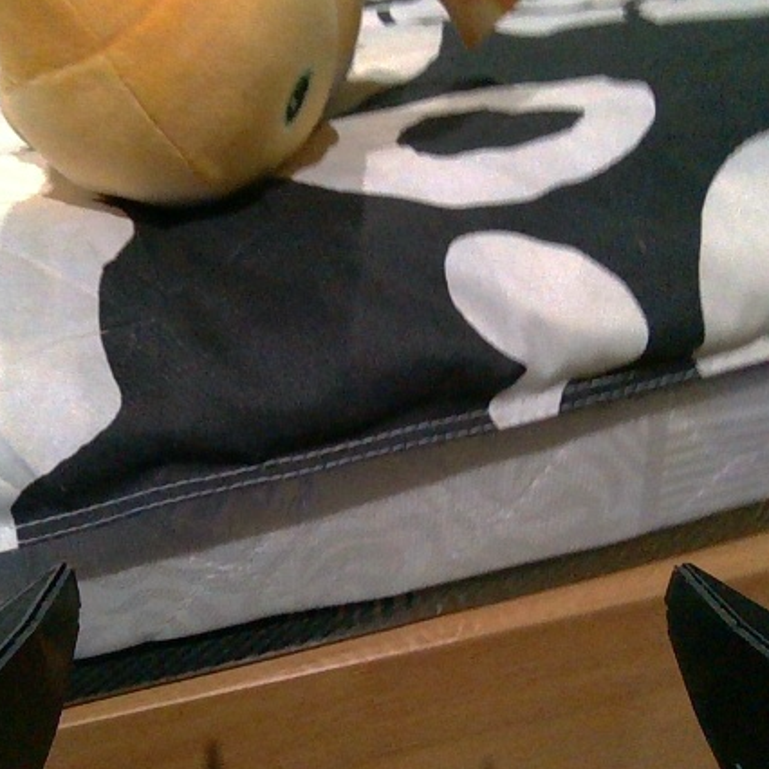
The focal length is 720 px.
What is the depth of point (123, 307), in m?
0.18
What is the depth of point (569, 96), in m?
0.23
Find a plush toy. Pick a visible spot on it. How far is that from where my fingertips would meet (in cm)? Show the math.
Where the fingertips would meet: pixel (365, 591), depth ~ 10.0 cm
Plush toy: pixel (161, 96), depth ~ 17.2 cm
Forward = object depth - fingertip depth = 17.2 - 10.0 = 7.2 cm
Right of the fingertips ~ -4.3 cm
Down from the fingertips ~ -10.3 cm
Distance = sqrt(forward**2 + right**2 + down**2) = sqrt(7.2**2 + (-4.3)**2 + (-10.3)**2) = 13.3 cm
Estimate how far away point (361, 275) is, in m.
0.18
